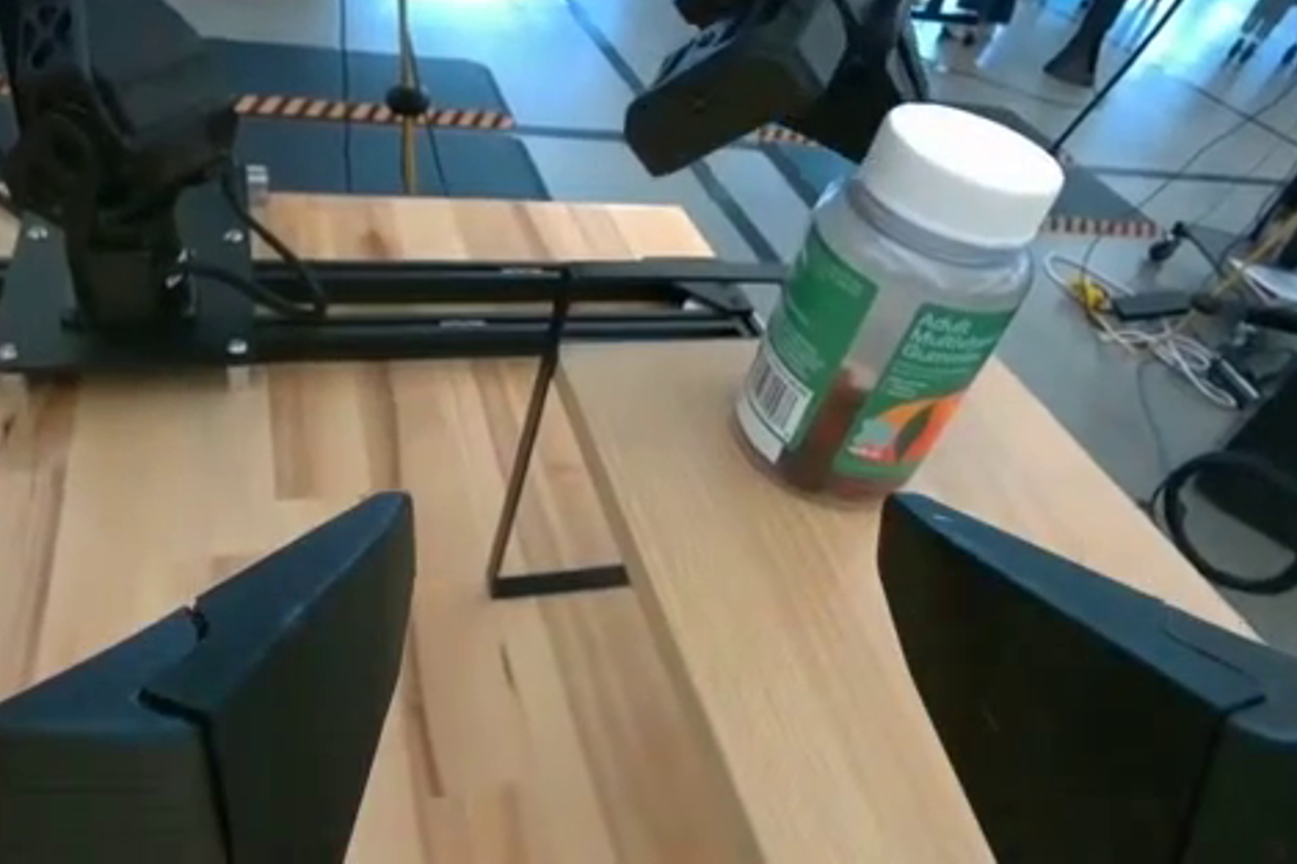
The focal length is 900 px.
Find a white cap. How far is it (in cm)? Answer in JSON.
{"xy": [956, 172], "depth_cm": 22.5}
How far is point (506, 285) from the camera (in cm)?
57.9
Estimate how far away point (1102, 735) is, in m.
0.069
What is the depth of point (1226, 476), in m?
1.840
